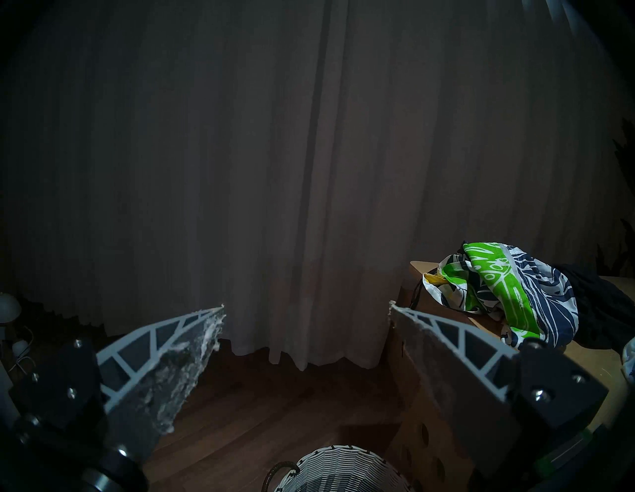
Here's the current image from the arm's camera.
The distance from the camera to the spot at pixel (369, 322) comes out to 44.0 inches.
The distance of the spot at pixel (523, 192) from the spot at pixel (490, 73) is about 21.9 inches.
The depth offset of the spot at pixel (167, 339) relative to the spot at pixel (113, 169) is -31.2 inches.
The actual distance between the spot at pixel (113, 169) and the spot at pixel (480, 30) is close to 64.7 inches.
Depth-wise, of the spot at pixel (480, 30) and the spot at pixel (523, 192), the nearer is the spot at pixel (480, 30).
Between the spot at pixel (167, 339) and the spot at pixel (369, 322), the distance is 44.9 inches.
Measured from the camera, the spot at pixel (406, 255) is 40.9 inches away.
